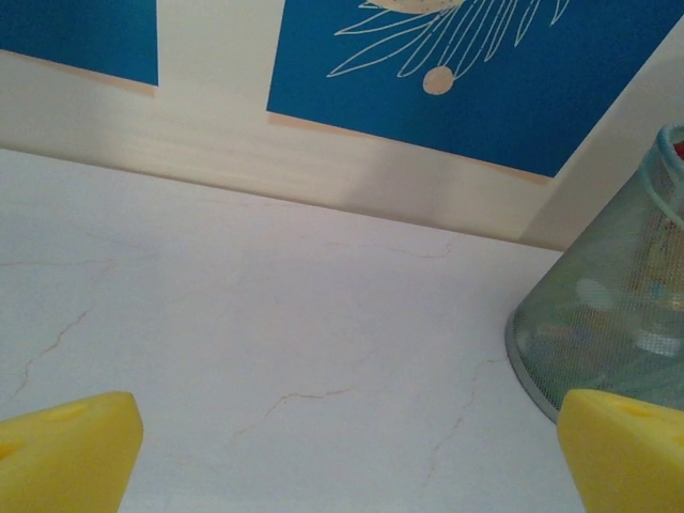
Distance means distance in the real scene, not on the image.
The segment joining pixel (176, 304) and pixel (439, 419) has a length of 30 cm.
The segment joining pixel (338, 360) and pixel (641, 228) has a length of 31 cm.
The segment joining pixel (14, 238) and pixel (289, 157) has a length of 32 cm.
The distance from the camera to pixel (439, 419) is 44 cm.
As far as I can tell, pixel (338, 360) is 45 cm from the camera.
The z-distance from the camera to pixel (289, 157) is 56 cm.
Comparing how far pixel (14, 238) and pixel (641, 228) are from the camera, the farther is pixel (14, 238).
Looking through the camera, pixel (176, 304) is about 44 cm away.
